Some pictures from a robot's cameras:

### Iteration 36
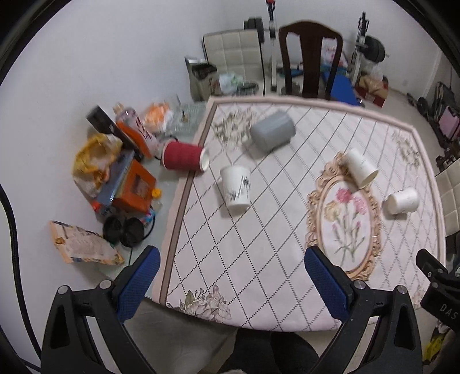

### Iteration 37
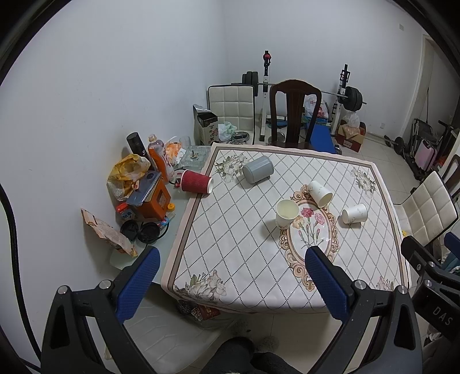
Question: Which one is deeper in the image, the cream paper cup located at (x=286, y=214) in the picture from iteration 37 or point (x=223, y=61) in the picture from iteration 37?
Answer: point (x=223, y=61) in the picture from iteration 37

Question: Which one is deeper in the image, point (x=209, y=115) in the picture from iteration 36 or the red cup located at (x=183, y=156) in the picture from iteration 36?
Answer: point (x=209, y=115) in the picture from iteration 36

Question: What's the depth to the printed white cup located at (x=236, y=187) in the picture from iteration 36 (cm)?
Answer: 38.3

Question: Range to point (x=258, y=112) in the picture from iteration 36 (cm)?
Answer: 54.6

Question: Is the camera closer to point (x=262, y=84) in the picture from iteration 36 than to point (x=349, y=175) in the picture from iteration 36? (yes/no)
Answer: No

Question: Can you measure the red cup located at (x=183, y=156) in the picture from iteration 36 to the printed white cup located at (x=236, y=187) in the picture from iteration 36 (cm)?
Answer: 16.6

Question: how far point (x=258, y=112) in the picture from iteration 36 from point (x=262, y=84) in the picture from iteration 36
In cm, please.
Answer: 77.8

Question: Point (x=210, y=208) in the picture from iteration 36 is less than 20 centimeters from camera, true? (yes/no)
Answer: No

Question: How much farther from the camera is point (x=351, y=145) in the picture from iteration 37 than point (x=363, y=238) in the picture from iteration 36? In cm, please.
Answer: 161.2

